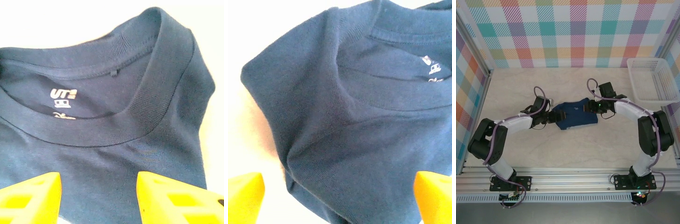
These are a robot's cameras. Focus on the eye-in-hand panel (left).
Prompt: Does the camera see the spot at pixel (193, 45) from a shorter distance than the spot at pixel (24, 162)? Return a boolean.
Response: True

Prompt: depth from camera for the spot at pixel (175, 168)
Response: 0.137 meters

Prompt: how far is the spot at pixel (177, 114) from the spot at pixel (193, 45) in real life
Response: 0.050 meters

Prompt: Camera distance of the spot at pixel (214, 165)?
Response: 0.141 meters

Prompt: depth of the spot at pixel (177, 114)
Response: 0.137 meters

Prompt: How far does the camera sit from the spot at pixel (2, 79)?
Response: 0.194 meters

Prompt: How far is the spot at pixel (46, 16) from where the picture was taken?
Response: 0.206 meters

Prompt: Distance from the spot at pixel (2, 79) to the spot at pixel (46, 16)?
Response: 0.089 meters

